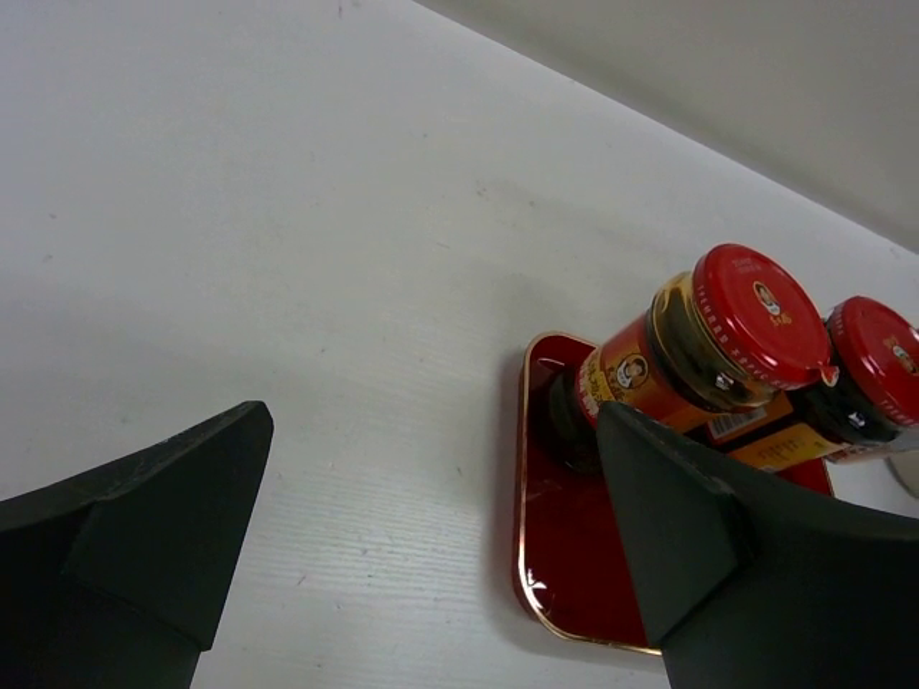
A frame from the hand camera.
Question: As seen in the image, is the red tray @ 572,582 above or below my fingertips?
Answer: below

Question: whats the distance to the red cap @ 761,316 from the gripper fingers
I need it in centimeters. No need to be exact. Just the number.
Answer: 14

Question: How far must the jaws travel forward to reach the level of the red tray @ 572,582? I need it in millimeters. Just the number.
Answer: 6

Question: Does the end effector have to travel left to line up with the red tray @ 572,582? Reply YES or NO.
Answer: NO

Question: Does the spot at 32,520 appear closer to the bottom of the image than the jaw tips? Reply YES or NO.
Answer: YES

